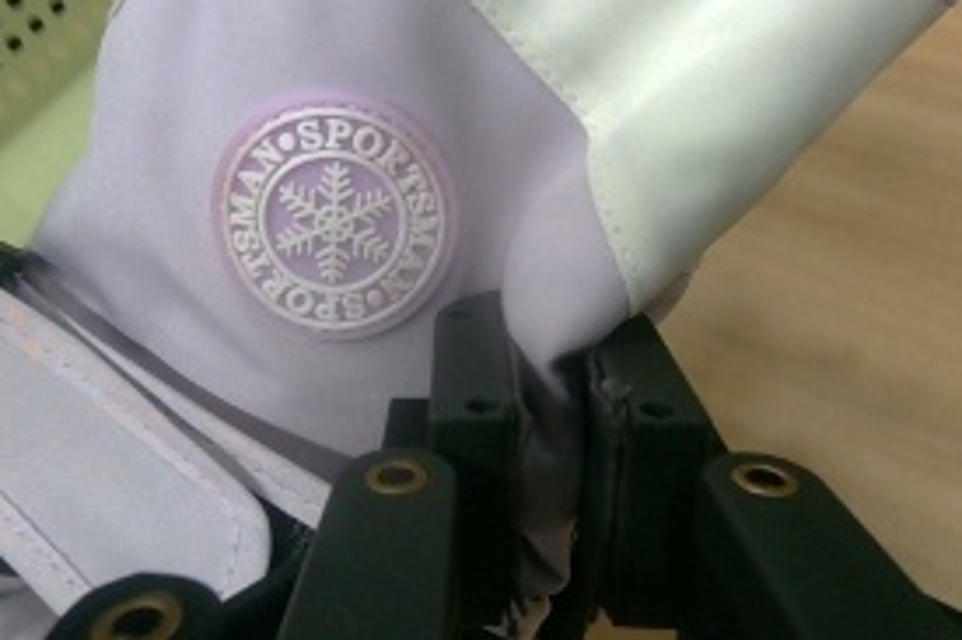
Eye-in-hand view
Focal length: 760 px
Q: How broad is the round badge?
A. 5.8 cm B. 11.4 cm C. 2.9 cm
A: C. 2.9 cm
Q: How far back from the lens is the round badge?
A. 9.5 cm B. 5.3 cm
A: A. 9.5 cm
